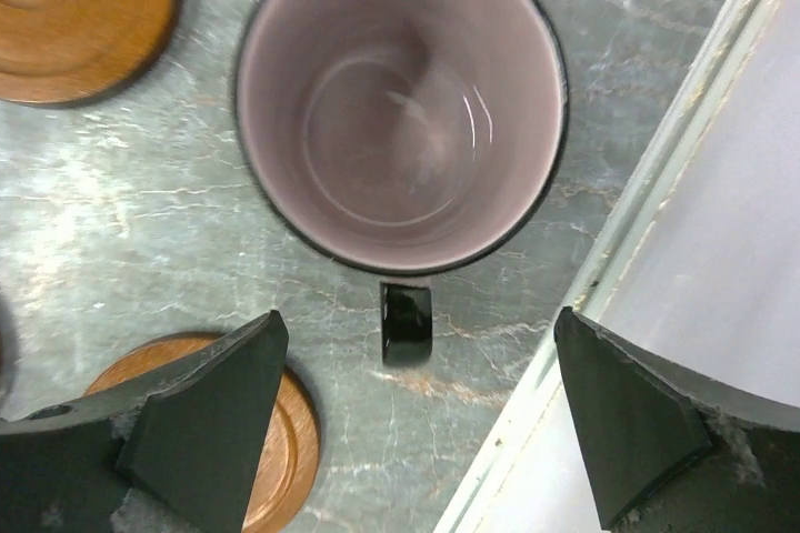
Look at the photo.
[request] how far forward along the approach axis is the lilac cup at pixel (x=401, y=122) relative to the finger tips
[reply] 3.9 in
